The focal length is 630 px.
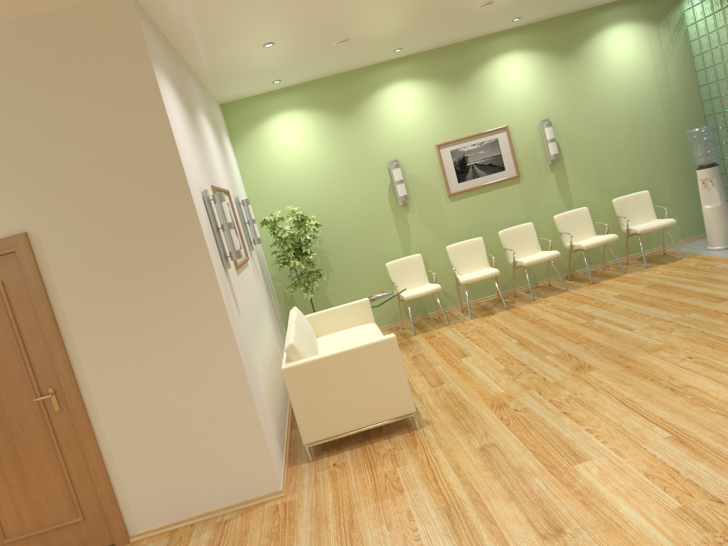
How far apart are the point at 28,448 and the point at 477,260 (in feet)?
18.3

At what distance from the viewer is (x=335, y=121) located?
805 cm

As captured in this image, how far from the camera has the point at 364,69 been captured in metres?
8.01

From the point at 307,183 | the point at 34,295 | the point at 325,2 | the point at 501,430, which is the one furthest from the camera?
the point at 307,183

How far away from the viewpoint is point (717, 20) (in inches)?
304

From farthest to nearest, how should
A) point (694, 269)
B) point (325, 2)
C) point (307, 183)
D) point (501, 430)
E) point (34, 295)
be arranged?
point (307, 183)
point (694, 269)
point (325, 2)
point (501, 430)
point (34, 295)

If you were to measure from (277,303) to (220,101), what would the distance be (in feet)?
8.54

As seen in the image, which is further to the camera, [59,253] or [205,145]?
[205,145]

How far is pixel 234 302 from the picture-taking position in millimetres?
4515

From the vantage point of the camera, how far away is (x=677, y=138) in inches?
334

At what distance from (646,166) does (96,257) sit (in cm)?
723

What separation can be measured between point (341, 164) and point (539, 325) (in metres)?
3.25

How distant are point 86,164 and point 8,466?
1997 mm

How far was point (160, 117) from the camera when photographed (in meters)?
3.92

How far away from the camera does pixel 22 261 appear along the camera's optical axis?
12.8 feet

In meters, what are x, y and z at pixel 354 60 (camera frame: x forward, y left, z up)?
(7.50, 0.11, 2.52)

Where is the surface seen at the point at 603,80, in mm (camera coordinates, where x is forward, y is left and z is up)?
(8314, -3164, 2536)

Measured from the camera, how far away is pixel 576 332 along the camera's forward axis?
6027 mm

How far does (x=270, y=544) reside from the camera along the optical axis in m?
3.64

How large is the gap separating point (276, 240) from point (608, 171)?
4533 millimetres

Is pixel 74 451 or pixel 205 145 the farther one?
pixel 205 145

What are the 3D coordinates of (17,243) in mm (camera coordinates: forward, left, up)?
(3892, 2140, 182)

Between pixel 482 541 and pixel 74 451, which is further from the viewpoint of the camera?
pixel 74 451
